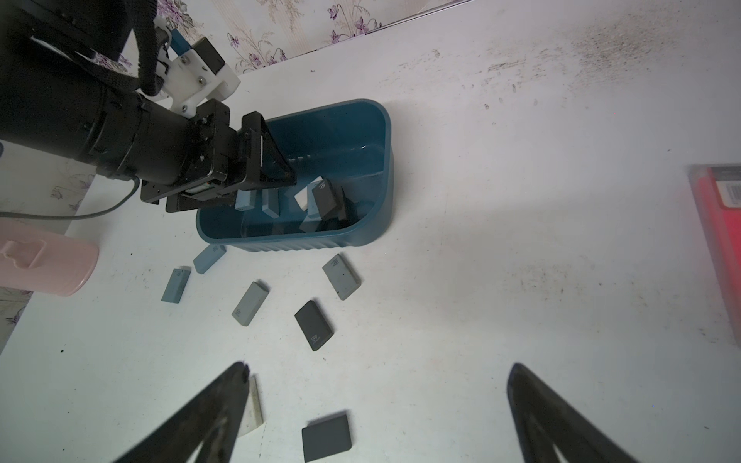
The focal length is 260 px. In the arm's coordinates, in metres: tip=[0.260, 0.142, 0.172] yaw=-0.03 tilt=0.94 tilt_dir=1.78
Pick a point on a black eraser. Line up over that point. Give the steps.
Black eraser: pixel (312, 322)
Going straight down, the gripper lands at: (430, 368)
Error right in the picture ≈ -0.122 m
Error up in the picture ≈ 0.039 m
Picture right, in the arm's axes = (cos(yaw), sin(yaw)) = (cos(-0.03), sin(-0.03)) = (1.000, -0.030)
Picture up, in the arm's axes = (-sin(yaw), cos(yaw)) = (0.030, 1.000)
Move = error right × picture right + error up × picture up = -0.122 × (1.000, -0.030) + 0.039 × (0.030, 1.000) = (-0.121, 0.043) m
Goal = tip + move = (0.260, 0.142) + (-0.121, 0.043) = (0.139, 0.185) m
Length of the move = √((-0.121)² + 0.043²) = 0.128 m
Lined up before moving (within 0.02 m)? 0.128 ≥ 0.02, so no
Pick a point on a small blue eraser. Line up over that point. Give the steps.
Small blue eraser: pixel (178, 278)
Going straight down, the gripper lands at: (430, 368)
Error right in the picture ≈ -0.344 m
Error up in the picture ≈ 0.101 m
Picture right, in the arm's axes = (cos(yaw), sin(yaw)) = (cos(-0.03), sin(-0.03)) = (1.000, -0.030)
Picture up, in the arm's axes = (-sin(yaw), cos(yaw)) = (0.030, 1.000)
Move = error right × picture right + error up × picture up = -0.344 × (1.000, -0.030) + 0.101 × (0.030, 1.000) = (-0.341, 0.111) m
Goal = tip + move = (0.260, 0.142) + (-0.341, 0.111) = (-0.081, 0.253) m
Length of the move = √((-0.341)² + 0.111²) = 0.359 m
Lined up before moving (within 0.02 m)? 0.359 ≥ 0.02, so no
